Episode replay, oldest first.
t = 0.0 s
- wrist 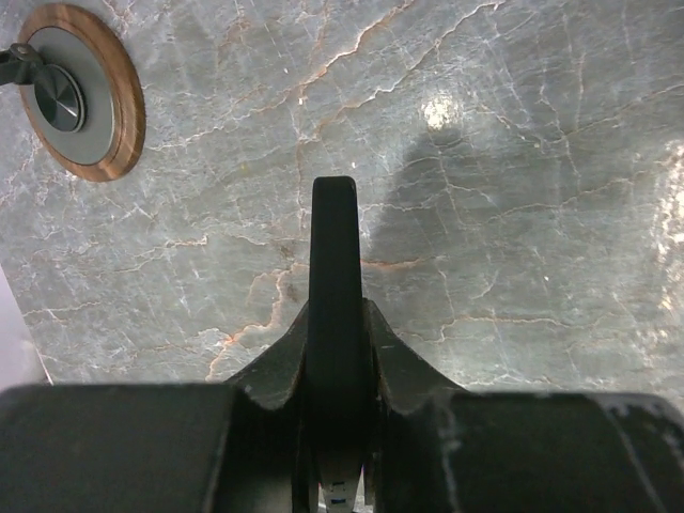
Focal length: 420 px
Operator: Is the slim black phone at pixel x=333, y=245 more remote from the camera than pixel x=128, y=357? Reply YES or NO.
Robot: NO
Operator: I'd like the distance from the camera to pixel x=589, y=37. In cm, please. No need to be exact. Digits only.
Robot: 14
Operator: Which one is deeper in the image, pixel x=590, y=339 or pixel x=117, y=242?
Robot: pixel x=117, y=242
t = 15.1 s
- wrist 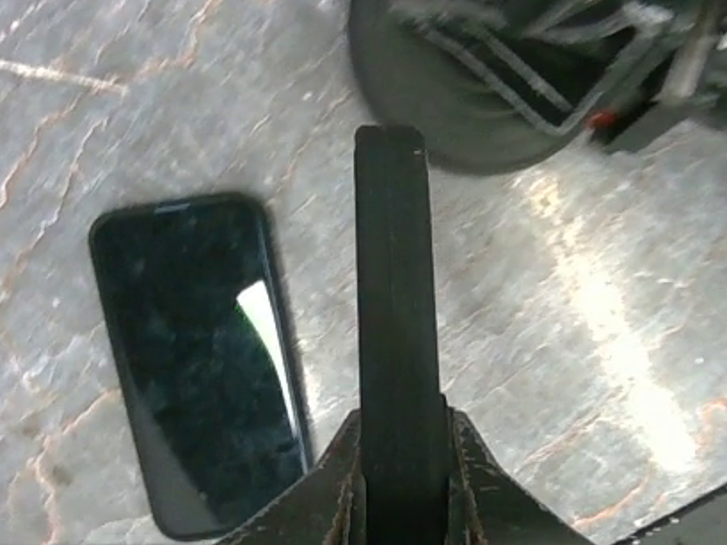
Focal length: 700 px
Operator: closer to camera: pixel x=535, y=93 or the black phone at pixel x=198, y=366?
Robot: pixel x=535, y=93
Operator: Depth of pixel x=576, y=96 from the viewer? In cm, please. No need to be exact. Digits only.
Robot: 24
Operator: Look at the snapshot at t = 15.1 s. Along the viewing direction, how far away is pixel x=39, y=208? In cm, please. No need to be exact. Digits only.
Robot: 31
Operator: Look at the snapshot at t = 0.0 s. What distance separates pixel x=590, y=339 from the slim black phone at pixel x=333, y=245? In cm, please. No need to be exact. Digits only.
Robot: 13
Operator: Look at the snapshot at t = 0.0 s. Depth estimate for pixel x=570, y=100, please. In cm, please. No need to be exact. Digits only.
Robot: 15
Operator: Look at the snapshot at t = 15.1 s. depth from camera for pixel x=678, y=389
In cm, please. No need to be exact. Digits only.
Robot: 32
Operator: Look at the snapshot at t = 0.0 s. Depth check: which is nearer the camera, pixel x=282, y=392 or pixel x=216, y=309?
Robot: pixel x=282, y=392
